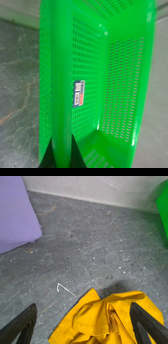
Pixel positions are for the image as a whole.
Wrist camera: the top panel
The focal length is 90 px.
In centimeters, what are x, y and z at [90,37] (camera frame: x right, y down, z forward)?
(1.1, -9.1, 20.5)

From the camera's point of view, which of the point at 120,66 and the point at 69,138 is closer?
the point at 69,138

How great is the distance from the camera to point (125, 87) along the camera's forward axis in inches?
9.39

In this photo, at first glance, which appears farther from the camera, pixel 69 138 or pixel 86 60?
pixel 86 60

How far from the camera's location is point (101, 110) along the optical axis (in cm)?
26.8

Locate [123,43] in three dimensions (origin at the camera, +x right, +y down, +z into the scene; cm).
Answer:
(8.6, -8.7, 23.9)

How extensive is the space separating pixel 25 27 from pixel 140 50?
0.765 feet

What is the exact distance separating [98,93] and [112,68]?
6.8 cm

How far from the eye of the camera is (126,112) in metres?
0.238

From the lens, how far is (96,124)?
263 millimetres

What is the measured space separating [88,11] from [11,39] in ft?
0.474

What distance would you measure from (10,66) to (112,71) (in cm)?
22.4

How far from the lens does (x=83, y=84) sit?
7.93 inches

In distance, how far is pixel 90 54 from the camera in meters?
0.212

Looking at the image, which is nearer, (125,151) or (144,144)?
(125,151)

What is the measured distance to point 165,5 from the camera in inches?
9.13

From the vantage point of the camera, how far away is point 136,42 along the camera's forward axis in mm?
226
